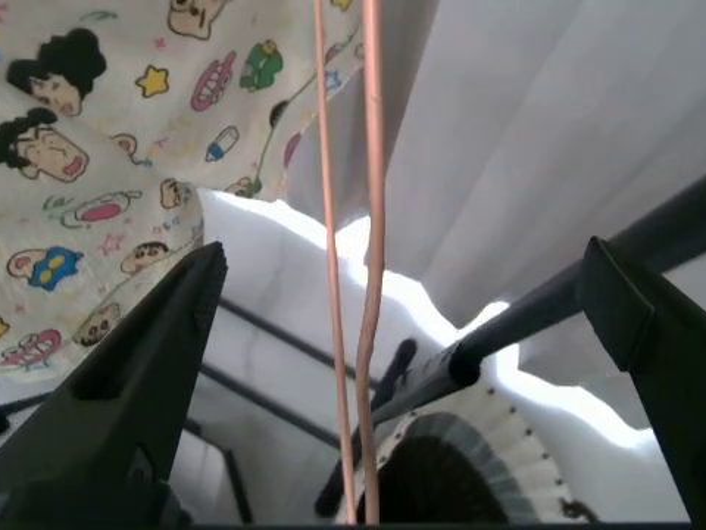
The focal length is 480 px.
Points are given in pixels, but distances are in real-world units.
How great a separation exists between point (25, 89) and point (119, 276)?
0.22 m

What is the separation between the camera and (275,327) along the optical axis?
3.504ft

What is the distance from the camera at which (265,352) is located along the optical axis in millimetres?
1052

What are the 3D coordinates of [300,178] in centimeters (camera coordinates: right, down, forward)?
(-12.5, -21.0, 115.9)

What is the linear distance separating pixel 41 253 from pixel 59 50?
0.17 m

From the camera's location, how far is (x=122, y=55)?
0.996ft

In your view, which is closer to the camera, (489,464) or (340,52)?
(340,52)

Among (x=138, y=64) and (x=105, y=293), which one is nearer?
(x=138, y=64)

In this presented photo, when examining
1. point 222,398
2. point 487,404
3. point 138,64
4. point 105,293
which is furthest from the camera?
point 222,398

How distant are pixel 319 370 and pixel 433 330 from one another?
0.894ft

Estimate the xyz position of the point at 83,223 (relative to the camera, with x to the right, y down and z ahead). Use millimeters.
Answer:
(-213, -33, 380)

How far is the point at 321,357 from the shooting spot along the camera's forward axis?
3.467ft

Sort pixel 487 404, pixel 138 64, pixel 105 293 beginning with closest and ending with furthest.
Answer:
pixel 138 64
pixel 105 293
pixel 487 404

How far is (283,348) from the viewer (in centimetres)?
105.7

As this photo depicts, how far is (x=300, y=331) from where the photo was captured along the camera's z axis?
1072mm

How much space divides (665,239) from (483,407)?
0.58m

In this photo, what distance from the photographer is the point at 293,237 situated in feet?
3.72

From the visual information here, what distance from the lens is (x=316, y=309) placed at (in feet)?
3.58

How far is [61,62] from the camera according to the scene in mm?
276

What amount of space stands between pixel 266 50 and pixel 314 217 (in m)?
0.75

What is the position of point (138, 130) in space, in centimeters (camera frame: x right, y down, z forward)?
(-15.7, -9.9, 35.3)

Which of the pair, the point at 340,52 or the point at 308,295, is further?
the point at 308,295

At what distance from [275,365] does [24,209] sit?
0.77 metres
